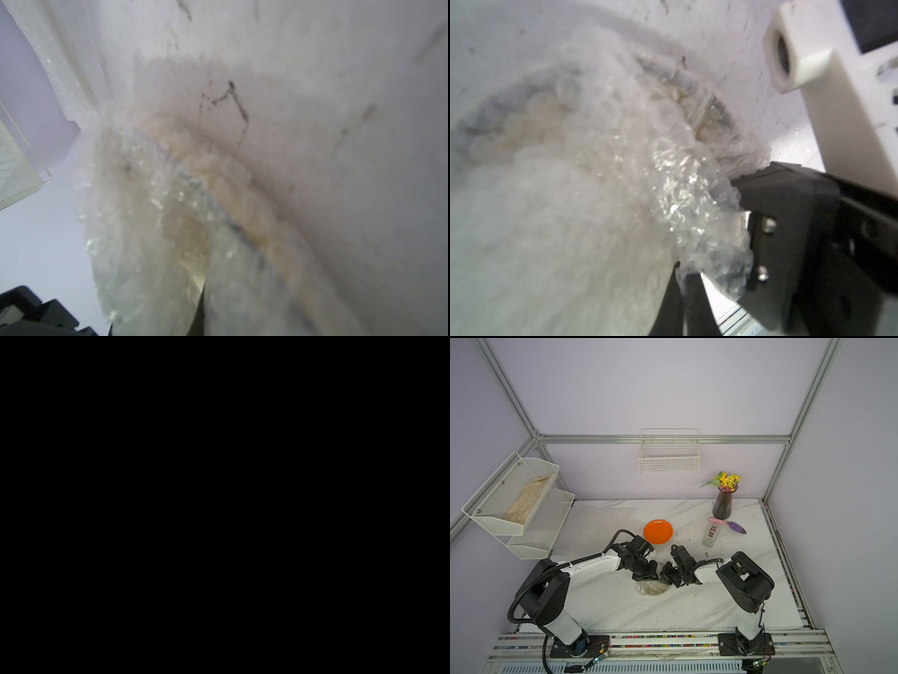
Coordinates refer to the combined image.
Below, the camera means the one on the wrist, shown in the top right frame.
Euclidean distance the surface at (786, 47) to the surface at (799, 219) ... 0.06 metres.
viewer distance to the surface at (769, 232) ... 0.08 metres.
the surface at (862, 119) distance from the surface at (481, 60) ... 0.13 metres.
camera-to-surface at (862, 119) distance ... 0.06 metres.
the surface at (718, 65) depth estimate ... 0.10 metres.
